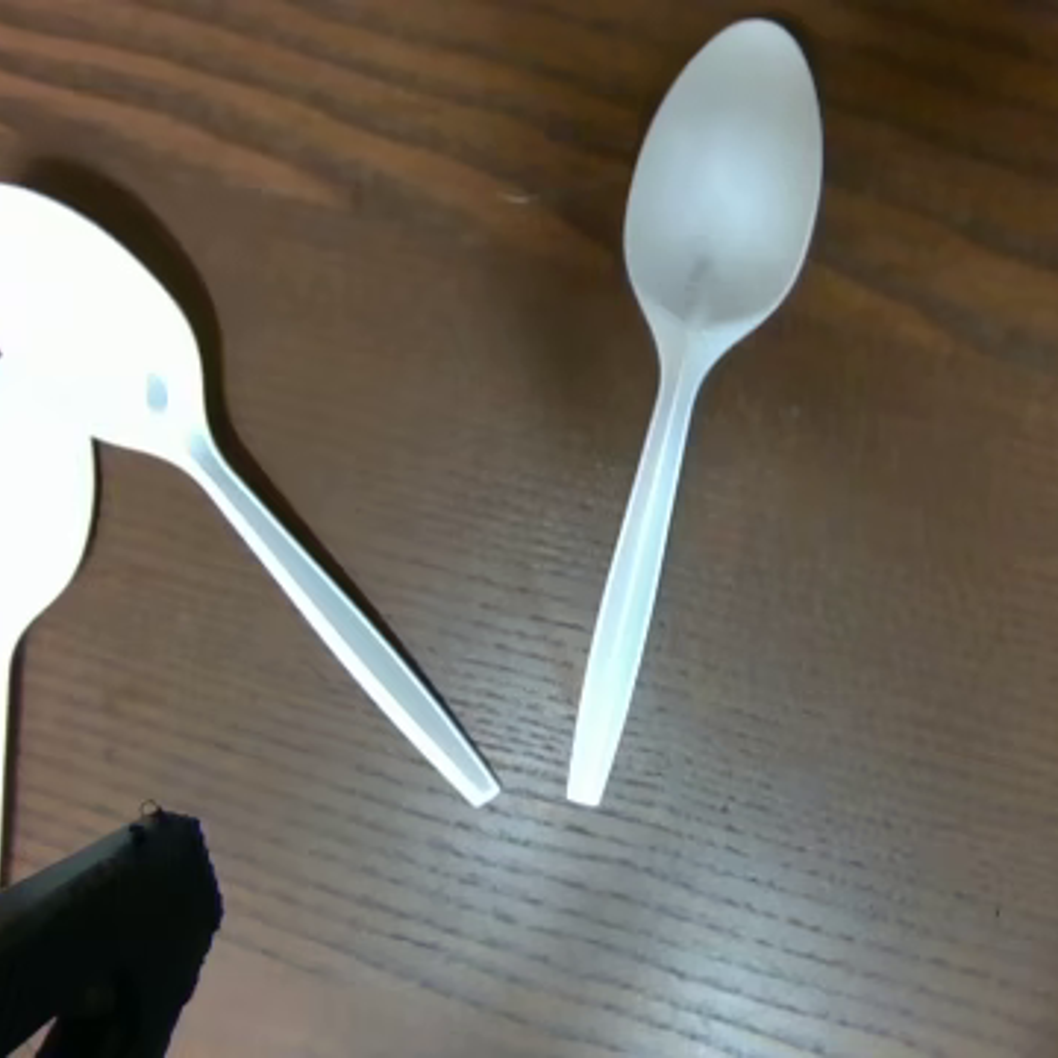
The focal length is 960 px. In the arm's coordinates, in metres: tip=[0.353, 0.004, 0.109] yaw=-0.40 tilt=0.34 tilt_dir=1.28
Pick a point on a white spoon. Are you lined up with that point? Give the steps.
White spoon: pixel (13, 483)
Spot straight below the gripper: (662, 616)
Offset right in the image ≈ -0.148 m
Offset up in the image ≈ 0.029 m
Image right, in the arm's axes = (cos(yaw), sin(yaw)) = (cos(-0.40), sin(-0.40)) = (0.921, -0.389)
Image up, in the arm's axes = (-sin(yaw), cos(yaw)) = (0.389, 0.921)
Move = offset right · image right + offset up · image up = -0.148 · (0.921, -0.389) + 0.029 · (0.389, 0.921) = (-0.125, 0.084) m
New position = tip + move = (0.353, 0.004) + (-0.125, 0.084) = (0.228, 0.088) m
Length of the move = √((-0.125)² + 0.084²) = 0.151 m
Lined up (within 0.02 m)? 0.151 ≥ 0.02, so no
